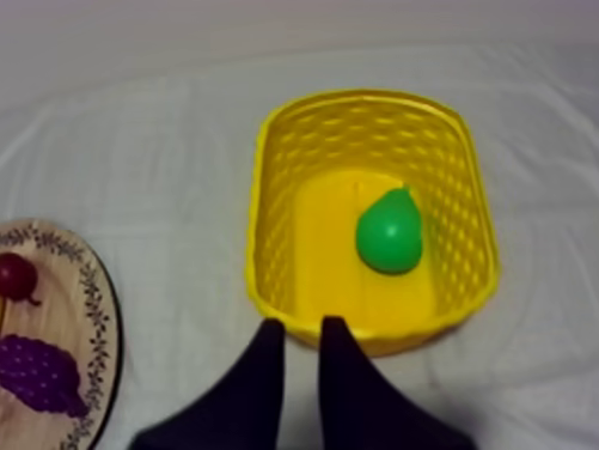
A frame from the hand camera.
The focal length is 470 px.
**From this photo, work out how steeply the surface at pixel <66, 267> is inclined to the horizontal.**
9°

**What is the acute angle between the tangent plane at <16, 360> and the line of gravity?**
82°

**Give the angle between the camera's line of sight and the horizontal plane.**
61°

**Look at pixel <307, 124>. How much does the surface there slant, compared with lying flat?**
85°

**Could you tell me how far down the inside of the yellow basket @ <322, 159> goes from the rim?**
4 in

